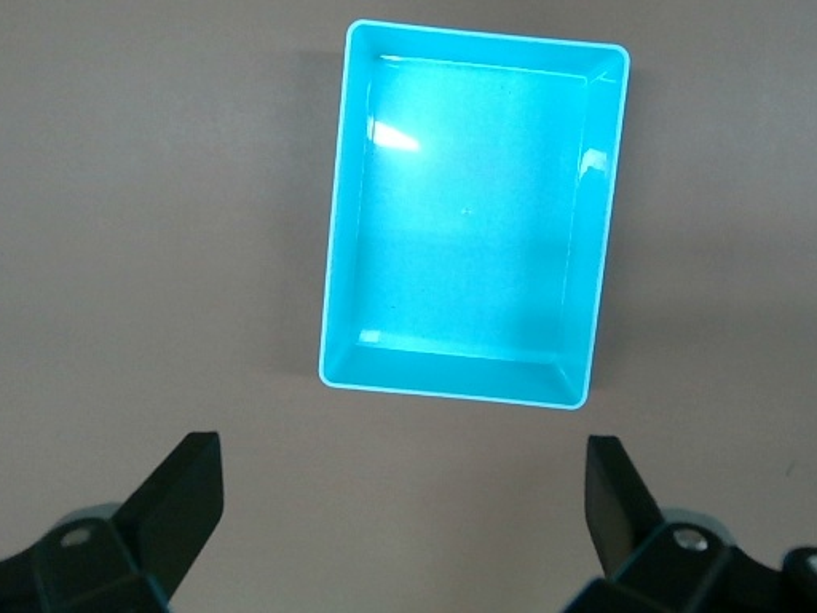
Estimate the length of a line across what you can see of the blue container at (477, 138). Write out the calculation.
Real size ~ 32.7 cm
Edges: (455, 396), (489, 34)
Apparent size = sqrt((489 - 455)**2 + (396 - 34)**2) = 364 px
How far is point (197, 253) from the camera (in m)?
0.64
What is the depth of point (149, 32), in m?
0.62
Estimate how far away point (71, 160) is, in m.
0.63
